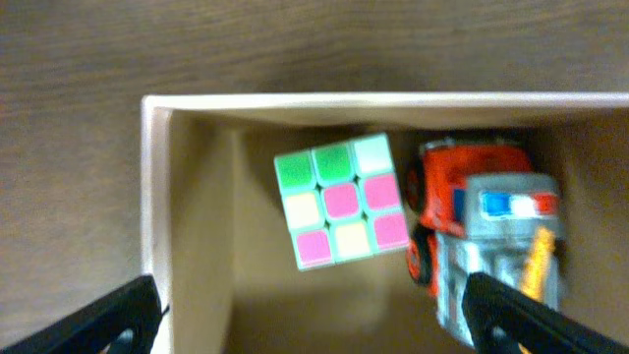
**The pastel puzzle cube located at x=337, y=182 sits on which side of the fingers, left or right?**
right

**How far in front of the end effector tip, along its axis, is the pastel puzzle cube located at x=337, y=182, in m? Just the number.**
0.071

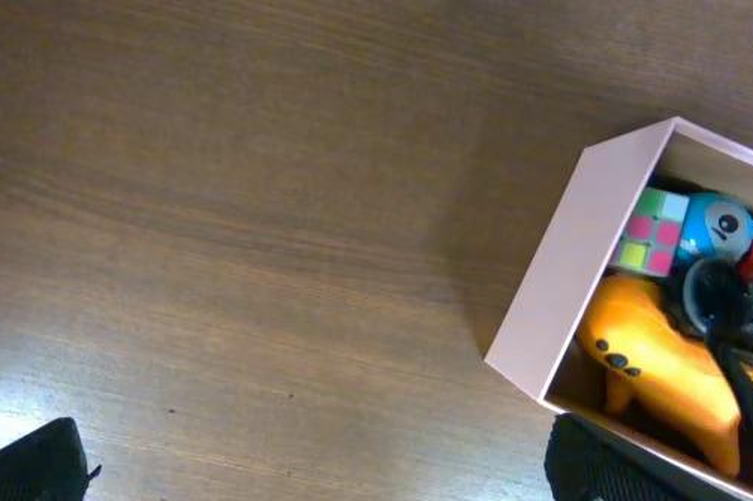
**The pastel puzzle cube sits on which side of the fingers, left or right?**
right

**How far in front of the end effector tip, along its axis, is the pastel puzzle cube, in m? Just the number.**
0.233

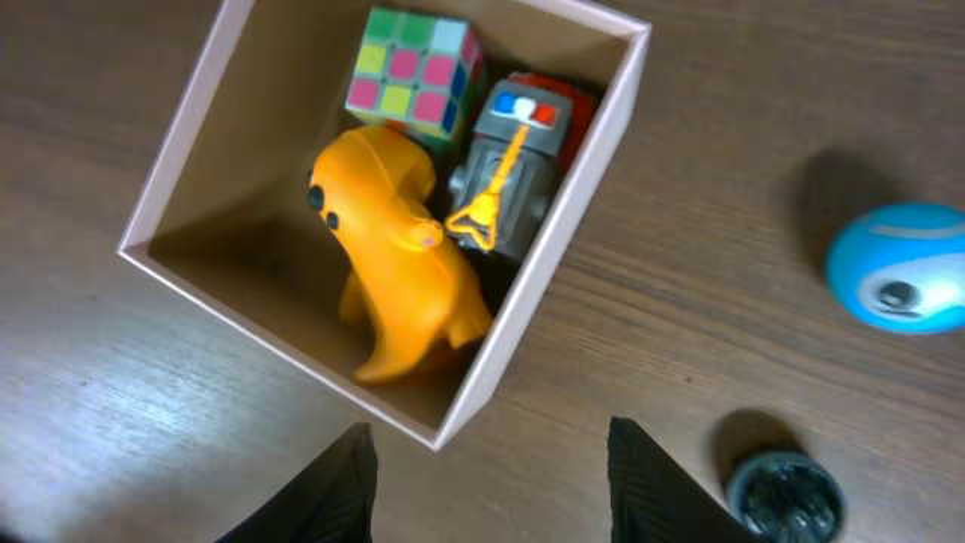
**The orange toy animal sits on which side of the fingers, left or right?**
left

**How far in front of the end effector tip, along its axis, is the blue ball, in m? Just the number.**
0.118

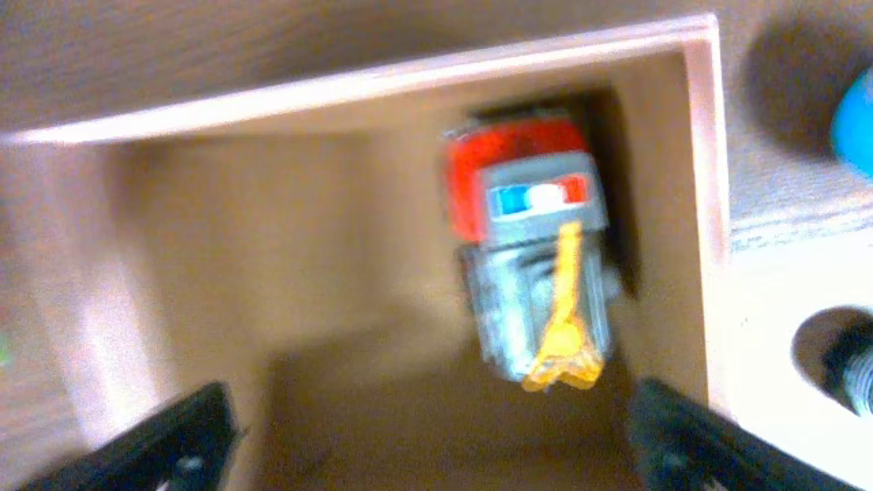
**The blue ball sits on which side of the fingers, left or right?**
right

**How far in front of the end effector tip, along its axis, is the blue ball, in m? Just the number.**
0.129

